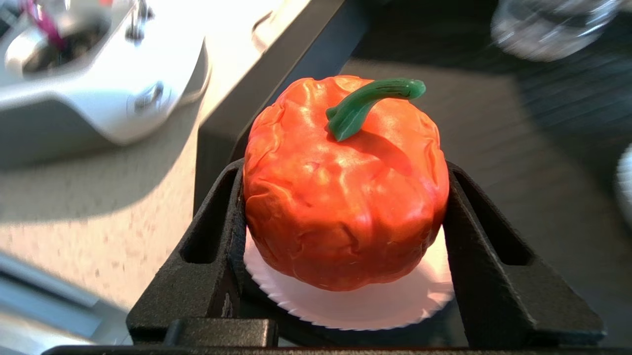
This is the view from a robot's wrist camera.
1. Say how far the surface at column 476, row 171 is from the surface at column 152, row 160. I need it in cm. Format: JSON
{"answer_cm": 19.8}
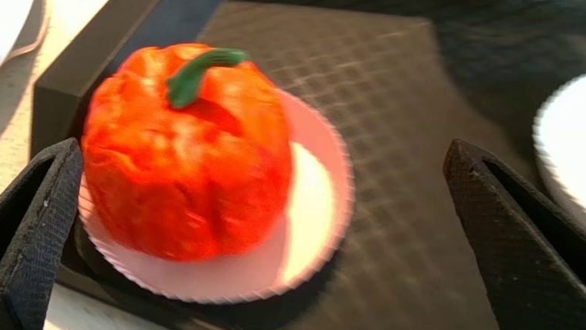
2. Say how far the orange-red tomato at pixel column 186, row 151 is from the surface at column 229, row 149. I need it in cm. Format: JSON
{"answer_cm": 1.3}
